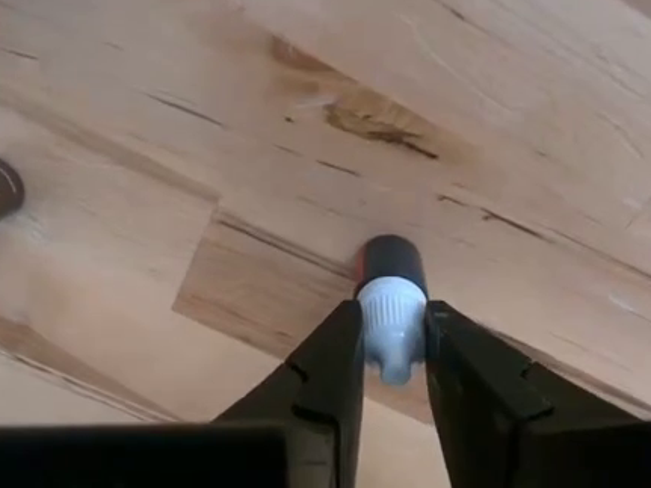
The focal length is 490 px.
Range to the small red bottle at (390, 302)?

Approximately 4.2 inches

What's the z-distance of the surface at (180, 129) from the camera?

Approximately 5.1 inches

If you stretched a string from the small red bottle at (390, 302) straight to the surface at (556, 405), how long would it be?

Approximately 2.0 inches

What's the range from the camera to the surface at (408, 120)?

Approximately 4.8 inches

In this picture, how far from the camera is the surface at (556, 405)?

Approximately 2.4 inches

From the camera's point of view, is the surface at (330, 337) or the surface at (257, 352) farther away?

The surface at (257, 352)

Compute the norm of the vector from the surface at (408, 120) to the surface at (180, 129).

Approximately 2.3 inches

Who's farther from the camera here, the surface at (64, 386) or the surface at (475, 289)?

The surface at (64, 386)

